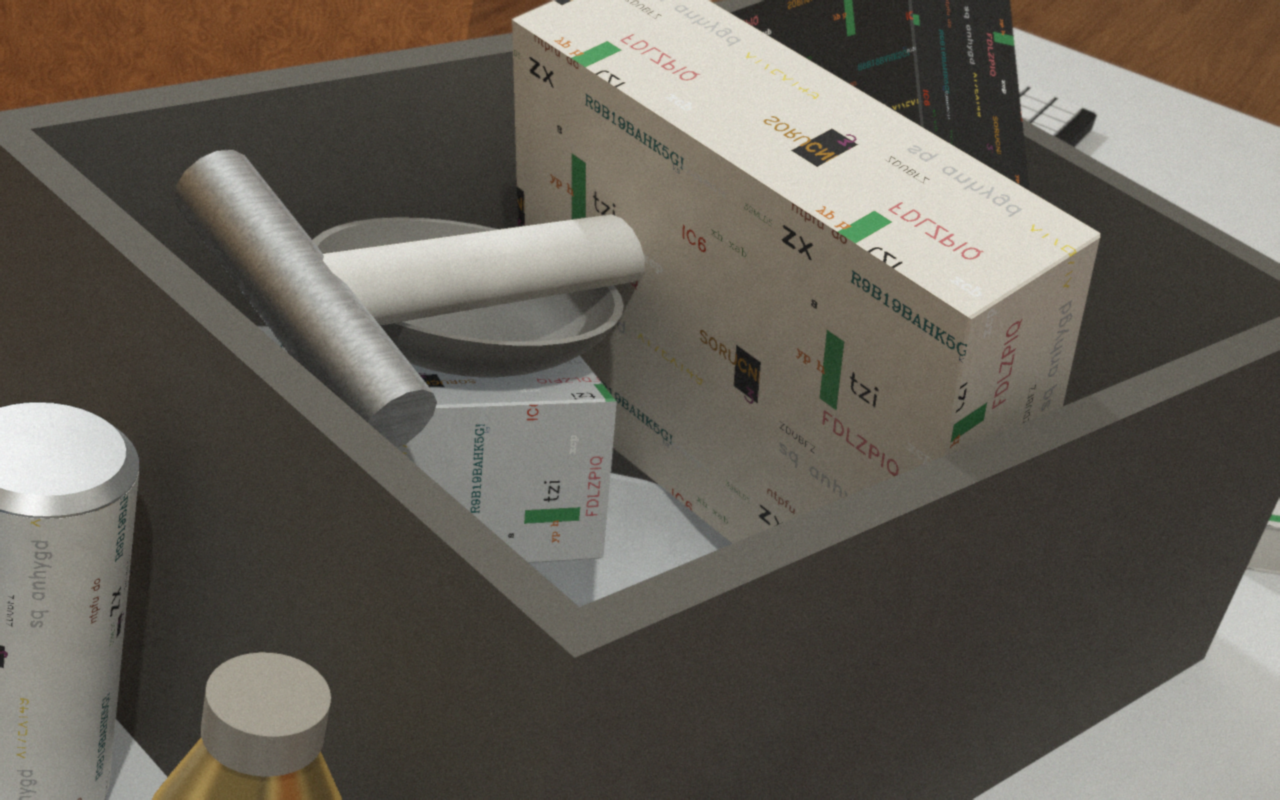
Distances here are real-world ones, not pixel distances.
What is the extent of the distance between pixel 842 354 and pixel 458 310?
0.125 meters

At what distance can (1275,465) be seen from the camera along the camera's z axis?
76.5 centimetres

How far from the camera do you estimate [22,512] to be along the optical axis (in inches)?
21.47

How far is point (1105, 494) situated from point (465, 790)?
0.250 m

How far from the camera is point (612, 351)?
747 millimetres

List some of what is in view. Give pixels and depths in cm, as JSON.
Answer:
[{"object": "hammer", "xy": [383, 283], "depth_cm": 61.9}]

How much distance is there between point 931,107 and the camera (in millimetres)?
712

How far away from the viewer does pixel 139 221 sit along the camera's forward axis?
0.696 m

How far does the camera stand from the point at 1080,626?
0.710 meters

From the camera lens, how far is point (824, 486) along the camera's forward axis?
680 mm

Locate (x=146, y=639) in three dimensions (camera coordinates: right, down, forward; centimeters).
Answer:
(-15.8, 7.7, 64.1)

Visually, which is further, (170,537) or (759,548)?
(170,537)

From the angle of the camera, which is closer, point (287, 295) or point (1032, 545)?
point (287, 295)

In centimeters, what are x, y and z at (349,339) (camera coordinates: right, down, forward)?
(-8.5, -1.8, 58.8)

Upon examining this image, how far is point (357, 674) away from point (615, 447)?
24.2cm

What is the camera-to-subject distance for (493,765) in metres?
0.516

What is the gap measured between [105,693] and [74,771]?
2.7cm
